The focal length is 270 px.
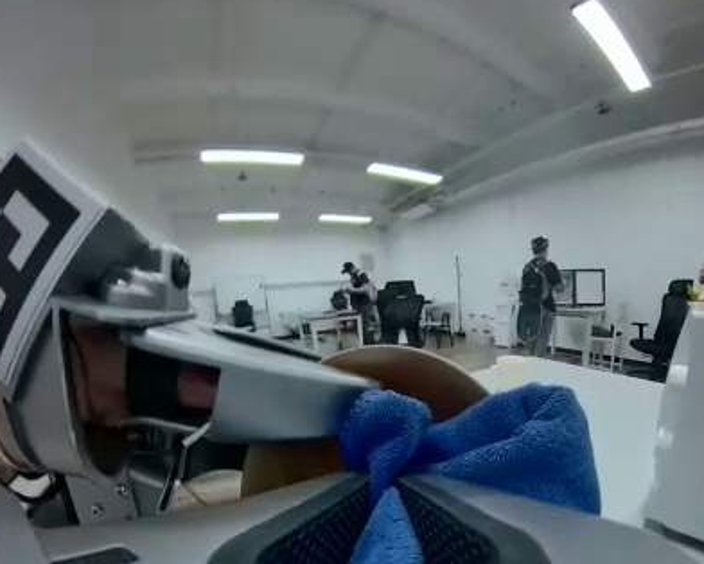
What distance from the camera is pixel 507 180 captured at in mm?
3728

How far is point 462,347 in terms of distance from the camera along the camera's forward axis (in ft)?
12.684

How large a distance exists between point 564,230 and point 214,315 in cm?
626.7

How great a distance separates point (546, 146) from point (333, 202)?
3889mm

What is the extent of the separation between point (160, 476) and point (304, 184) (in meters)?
5.303

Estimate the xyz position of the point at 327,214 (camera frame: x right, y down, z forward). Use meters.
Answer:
(-0.488, -1.346, 5.524)

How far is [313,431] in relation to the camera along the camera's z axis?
9.5 cm

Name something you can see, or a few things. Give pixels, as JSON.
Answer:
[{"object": "blue cloth", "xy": [494, 448]}]

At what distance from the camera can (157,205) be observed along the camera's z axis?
4.505m

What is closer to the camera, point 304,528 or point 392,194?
point 304,528

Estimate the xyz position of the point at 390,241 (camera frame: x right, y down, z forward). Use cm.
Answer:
(81.0, -87.3, 583.3)

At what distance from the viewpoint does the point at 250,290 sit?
5546 millimetres

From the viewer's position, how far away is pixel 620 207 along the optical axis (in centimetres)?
234.9

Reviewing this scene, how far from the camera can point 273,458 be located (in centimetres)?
10.9

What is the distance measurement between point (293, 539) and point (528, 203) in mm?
4533

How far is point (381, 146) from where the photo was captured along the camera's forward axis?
4.107 metres

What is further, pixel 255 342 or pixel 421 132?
pixel 421 132

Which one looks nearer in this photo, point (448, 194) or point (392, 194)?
point (448, 194)
